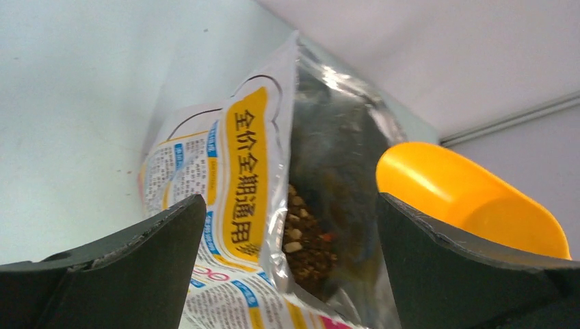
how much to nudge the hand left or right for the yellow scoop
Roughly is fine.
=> right 9 centimeters
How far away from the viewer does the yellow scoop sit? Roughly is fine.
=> 19 centimeters
